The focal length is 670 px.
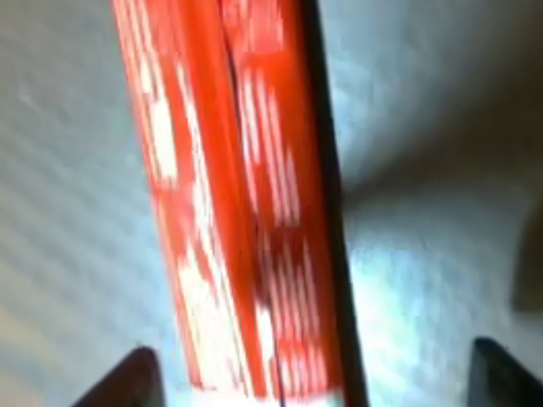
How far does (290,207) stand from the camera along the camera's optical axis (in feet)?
0.334

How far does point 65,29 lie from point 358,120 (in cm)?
5.6

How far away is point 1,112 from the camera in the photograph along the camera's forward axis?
0.435 ft

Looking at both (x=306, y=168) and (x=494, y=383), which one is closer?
(x=494, y=383)

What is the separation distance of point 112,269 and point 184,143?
0.046 meters

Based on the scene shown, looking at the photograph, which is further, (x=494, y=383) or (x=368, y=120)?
(x=368, y=120)

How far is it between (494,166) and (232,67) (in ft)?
0.135

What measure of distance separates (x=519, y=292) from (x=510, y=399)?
1.27 inches

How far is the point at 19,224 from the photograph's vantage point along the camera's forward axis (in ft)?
0.466

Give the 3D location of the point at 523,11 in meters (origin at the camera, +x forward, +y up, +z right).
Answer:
(0.088, 0.026, 0.034)

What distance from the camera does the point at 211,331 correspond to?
11.2 centimetres

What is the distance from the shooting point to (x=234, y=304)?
0.108 m

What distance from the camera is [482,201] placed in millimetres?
101

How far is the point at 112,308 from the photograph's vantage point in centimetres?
14.0

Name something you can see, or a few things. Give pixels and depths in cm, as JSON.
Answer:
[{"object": "red stick packet", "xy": [226, 98], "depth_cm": 9.6}]

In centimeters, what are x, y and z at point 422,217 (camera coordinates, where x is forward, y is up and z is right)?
(10.6, -0.2, 2.4)

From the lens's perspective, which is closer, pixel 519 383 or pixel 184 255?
pixel 519 383

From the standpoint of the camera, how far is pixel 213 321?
4.37 inches
